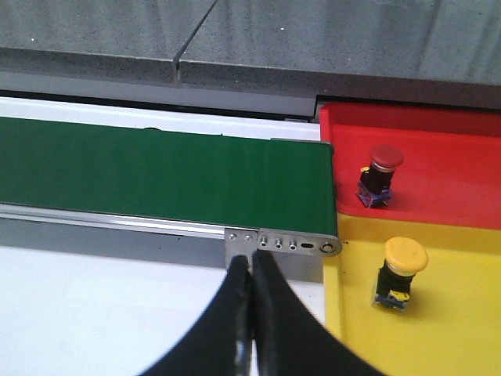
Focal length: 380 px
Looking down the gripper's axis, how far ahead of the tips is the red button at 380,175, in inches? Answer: Roughly 13.0 in.
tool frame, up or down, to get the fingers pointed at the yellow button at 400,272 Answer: Down.
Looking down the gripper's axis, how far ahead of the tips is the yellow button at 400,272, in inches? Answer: Roughly 7.6 in.
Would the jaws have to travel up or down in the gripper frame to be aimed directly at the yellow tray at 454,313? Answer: Down.
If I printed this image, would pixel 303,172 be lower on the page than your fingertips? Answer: No.
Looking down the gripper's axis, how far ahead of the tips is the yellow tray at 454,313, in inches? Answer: Roughly 8.4 in.
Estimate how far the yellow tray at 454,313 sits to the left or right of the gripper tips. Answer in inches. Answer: Right: 7.8 in.
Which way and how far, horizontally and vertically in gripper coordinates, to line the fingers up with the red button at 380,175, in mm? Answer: Right: 149 mm; down: 85 mm.
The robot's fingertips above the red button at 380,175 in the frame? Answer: No.
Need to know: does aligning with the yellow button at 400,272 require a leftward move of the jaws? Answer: No.
